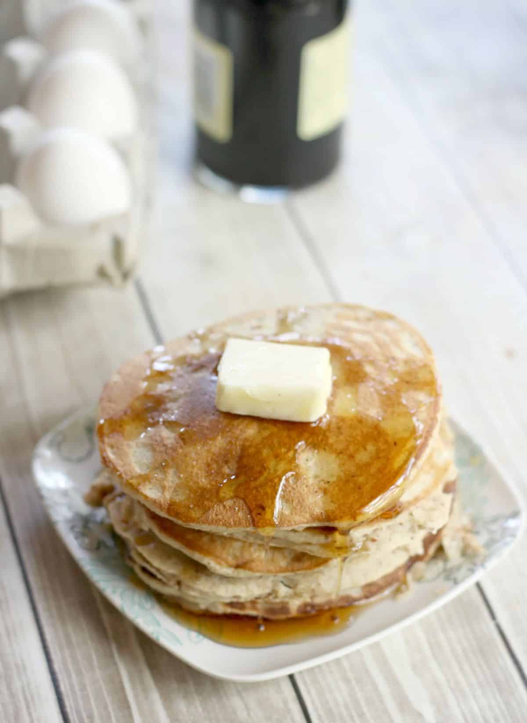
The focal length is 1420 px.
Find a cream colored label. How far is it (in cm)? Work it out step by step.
Location: (323, 83)
Edges: (311, 139), (344, 19)
Apparent size = √((344 - 311)² + (139 - 19)²) = 124 px
Physical size ≈ 5.2 cm
Distance = focal length · physical size / apparent size = 1420 · 5.2 / 124 = 59.5 cm
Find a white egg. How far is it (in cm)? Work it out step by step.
Location: (73, 178)
Edges: (19, 161), (130, 196)
Apparent size = √((130 - 19)² + (196 - 161)²) = 116 px
Physical size ≈ 4.4 cm
Distance = focal length · physical size / apparent size = 1420 · 4.4 / 116 = 53.9 cm
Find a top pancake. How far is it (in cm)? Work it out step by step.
Location: (275, 451)
Edges: (101, 451), (440, 402)
Apparent size = √((440 - 101)² + (451 - 402)²) = 343 px
Physical size ≈ 10.4 cm
Distance = focal length · physical size / apparent size = 1420 · 10.4 / 343 = 43.1 cm
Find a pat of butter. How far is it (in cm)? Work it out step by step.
Location: (273, 380)
Edges: (218, 375), (330, 384)
Apparent size = √((330 - 218)² + (384 - 375)²) = 112 px
Physical size ≈ 3.4 cm
Distance = focal length · physical size / apparent size = 1420 · 3.4 / 112 = 43.1 cm
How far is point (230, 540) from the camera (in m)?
0.430
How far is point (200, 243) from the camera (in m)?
0.609
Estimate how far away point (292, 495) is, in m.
0.419
